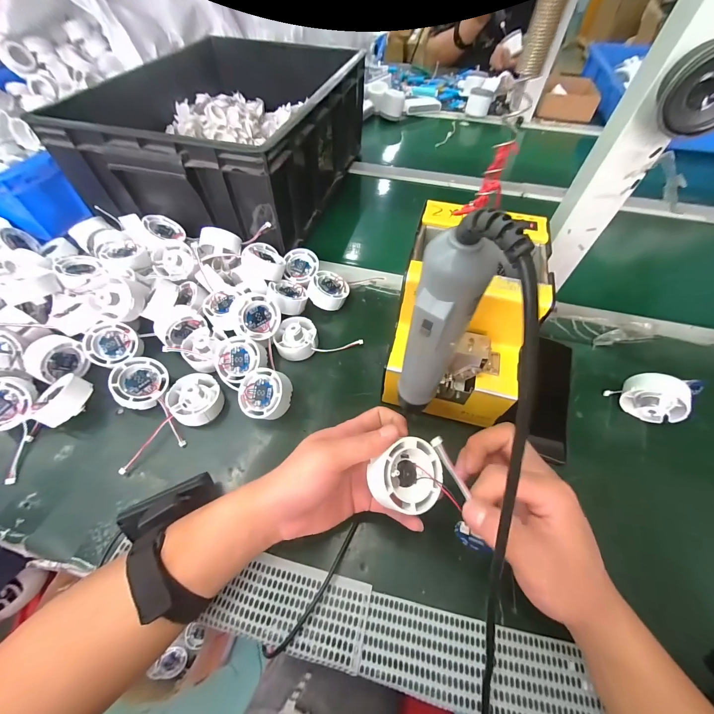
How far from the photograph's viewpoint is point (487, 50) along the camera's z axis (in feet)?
3.529

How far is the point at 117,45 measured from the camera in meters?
0.550

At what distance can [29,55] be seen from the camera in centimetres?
66.8

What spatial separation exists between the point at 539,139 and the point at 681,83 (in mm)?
773

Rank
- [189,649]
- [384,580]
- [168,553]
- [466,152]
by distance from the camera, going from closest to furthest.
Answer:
[168,553]
[384,580]
[189,649]
[466,152]

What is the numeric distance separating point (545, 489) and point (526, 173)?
0.976m

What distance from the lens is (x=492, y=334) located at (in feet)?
0.991

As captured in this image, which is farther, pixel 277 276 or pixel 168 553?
pixel 277 276

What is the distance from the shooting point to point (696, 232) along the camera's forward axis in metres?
1.259

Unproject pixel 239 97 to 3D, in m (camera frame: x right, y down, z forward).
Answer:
(-0.259, -0.573, 0.693)

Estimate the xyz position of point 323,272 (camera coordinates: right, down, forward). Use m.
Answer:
(-0.047, -0.119, 0.445)

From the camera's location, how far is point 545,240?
0.300m

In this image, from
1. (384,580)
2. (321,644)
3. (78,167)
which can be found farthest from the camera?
(78,167)

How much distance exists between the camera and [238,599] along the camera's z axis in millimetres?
255

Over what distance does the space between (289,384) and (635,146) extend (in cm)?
38.4

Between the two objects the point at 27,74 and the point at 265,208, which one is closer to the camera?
the point at 265,208

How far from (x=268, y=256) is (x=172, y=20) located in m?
0.597

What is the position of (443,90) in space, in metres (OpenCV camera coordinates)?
(0.260, -0.805, 0.948)

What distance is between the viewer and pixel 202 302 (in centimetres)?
40.4

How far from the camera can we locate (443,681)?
0.232 meters

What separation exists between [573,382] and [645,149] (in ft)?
0.773

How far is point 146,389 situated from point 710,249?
188.7 cm

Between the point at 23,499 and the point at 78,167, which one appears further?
the point at 78,167
